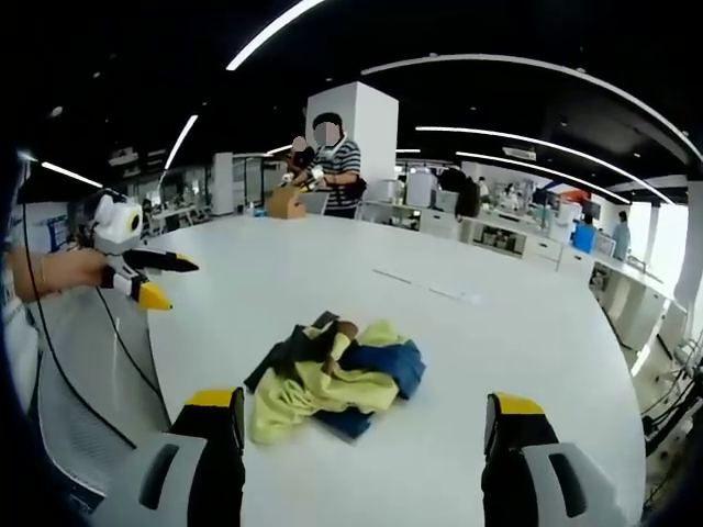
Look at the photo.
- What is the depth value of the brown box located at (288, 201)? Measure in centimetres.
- 136.0 centimetres.
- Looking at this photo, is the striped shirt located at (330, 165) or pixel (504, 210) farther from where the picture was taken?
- Pixel (504, 210).
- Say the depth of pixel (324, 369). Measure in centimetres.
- 23.5 centimetres.
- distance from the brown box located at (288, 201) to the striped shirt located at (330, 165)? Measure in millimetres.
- 478 millimetres.
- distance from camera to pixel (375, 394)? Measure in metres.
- 0.234 metres.
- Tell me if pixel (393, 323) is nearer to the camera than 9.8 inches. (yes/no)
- No.
